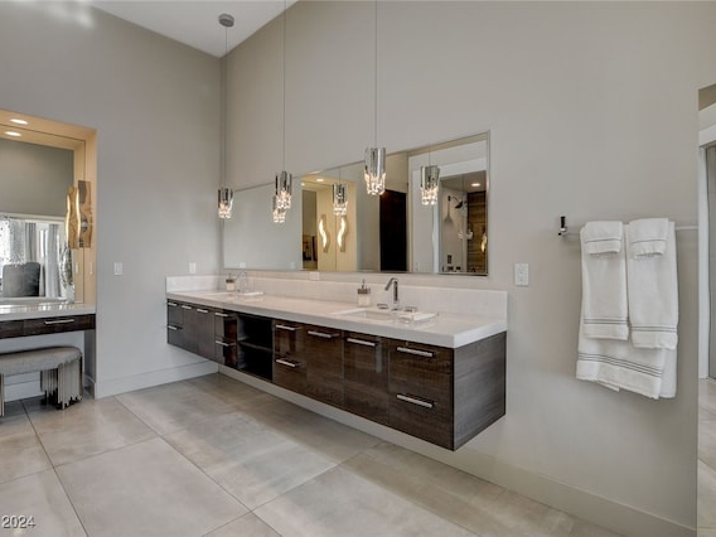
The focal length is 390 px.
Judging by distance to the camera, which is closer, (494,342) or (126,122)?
(494,342)

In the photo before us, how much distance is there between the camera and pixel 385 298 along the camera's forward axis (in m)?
2.81

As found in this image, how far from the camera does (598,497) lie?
1.87 m

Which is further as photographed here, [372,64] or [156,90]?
[156,90]

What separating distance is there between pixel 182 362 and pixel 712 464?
426cm

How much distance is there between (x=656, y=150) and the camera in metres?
1.71

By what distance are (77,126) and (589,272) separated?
13.9ft

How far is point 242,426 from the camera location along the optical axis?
9.91 ft

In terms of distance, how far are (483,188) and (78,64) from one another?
371 cm

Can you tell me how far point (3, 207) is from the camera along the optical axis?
3626 millimetres

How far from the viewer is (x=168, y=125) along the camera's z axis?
409 centimetres

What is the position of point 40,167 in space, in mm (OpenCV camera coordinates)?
(-3061, -980, 3843)

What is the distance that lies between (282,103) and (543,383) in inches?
125

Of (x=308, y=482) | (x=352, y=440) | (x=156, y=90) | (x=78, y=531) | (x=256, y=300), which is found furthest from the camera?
(x=156, y=90)

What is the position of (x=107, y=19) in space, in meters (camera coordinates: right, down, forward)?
(-2.33, -2.32, 3.69)

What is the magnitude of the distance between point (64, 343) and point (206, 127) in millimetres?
2611

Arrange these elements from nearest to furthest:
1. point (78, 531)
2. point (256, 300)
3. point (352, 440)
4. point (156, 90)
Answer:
point (78, 531) < point (352, 440) < point (256, 300) < point (156, 90)

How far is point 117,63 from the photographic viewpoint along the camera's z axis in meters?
3.75

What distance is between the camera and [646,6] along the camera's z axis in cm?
173

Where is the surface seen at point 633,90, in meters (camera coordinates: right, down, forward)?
(1.27, -0.82, 1.77)

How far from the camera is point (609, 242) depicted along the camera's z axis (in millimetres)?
1725

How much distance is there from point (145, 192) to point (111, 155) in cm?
42
